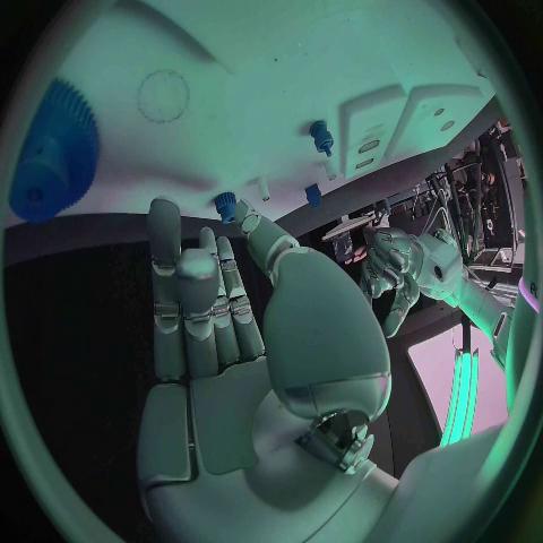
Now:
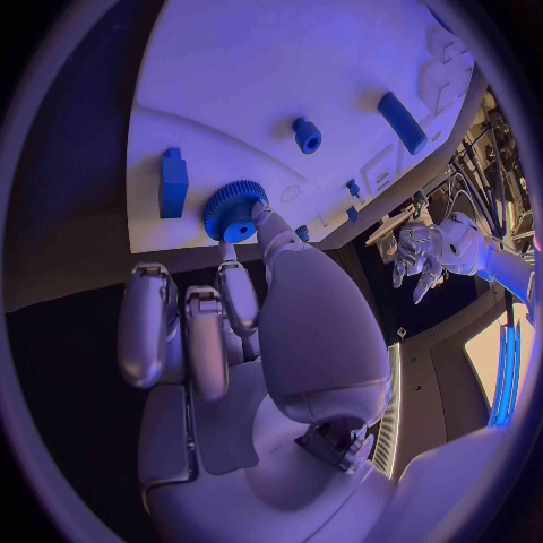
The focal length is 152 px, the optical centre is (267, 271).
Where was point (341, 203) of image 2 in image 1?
[297, 168]
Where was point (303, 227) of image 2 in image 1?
[230, 196]
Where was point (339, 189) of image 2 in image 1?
[297, 134]
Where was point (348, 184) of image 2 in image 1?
[314, 129]
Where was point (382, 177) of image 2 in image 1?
[369, 145]
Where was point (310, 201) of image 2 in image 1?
[232, 140]
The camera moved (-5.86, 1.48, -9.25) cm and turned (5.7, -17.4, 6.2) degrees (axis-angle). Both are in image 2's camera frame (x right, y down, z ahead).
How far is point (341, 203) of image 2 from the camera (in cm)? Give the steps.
Match in image 1: (297, 168)
Lens distortion: too large to triangulate
Depth by eye ~ 22.8 cm
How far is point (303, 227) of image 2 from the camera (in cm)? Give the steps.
Match in image 1: (230, 196)
Lens distortion: too large to triangulate
Depth by eye ~ 23.9 cm
